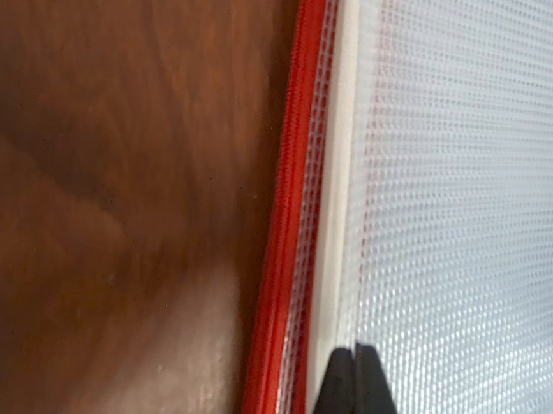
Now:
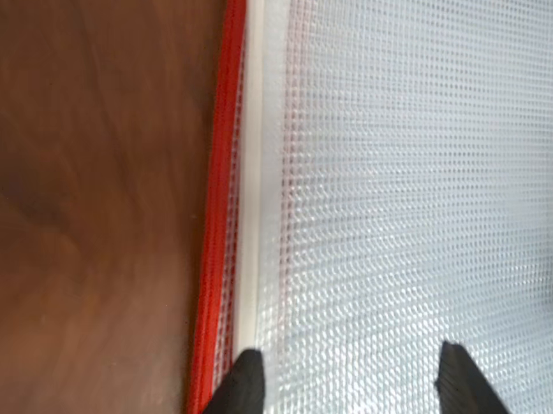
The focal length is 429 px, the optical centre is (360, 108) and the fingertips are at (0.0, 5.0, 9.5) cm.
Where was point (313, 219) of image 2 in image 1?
[393, 206]
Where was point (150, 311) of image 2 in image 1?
[202, 305]
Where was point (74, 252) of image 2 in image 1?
[117, 233]
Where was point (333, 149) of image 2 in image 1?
[416, 127]
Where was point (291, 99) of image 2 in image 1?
[381, 64]
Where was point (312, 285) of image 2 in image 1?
[388, 281]
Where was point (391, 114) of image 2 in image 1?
[473, 91]
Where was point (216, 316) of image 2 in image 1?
[285, 315]
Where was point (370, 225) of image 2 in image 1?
[445, 215]
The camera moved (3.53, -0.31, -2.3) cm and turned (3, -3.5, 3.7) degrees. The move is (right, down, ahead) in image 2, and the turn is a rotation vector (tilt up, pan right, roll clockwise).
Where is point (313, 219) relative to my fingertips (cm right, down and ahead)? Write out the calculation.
Match in image 1: (393, 206)
Lens distortion: small
With the camera's turn undone = (393, 206) rotated by (-3, 3.5, -3.7) degrees = (427, 227)
Parallax in x = 427 - 313 = 114 px
Pixels from centre = 427 - 360 = 67 px
Depth = (focal length * move right - pixels from centre * move ahead) / parallax = (429 * 3.53 - 67 * (-2.3)) / 114 = (1514.37 - (-154.1)) / 114 = 1668.47 / 114 = 14.6 cm
Right of the camera ≈ -1.6 cm
Down from the camera ≈ 3.6 cm
Offset = (right, down, depth) - fingertips = (-1.6, 3.6, 14.6) - (0.0, 5.0, 9.5) = (-1.6, -1.4, 5.1) cm
If I closed now, would that point be between the fingertips? no
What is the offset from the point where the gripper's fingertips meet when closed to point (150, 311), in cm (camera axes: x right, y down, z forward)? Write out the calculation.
Match in image 1: (202, 305)
Lens distortion: small
With the camera's turn undone = (202, 305) rotated by (-3, 3.5, -3.7) degrees = (241, 338)
Parallax in x = 241 - 150 = 91 px
Pixels from centre = 241 - 360 = -119 px
Depth = (focal length * move right - pixels from centre * move ahead) / parallax = (429 * 3.53 - (-119) * (-2.3)) / 91 = (1514.37 - 273.7) / 91 = 1240.67 / 91 = 13.6 cm
Right of the camera ≈ -6.6 cm
Down from the camera ≈ 6.0 cm
Offset = (right, down, depth) - fingertips = (-6.6, 6.0, 13.6) - (0.0, 5.0, 9.5) = (-6.6, 1.0, 4.1) cm
If I closed now, would that point be between the fingertips? no
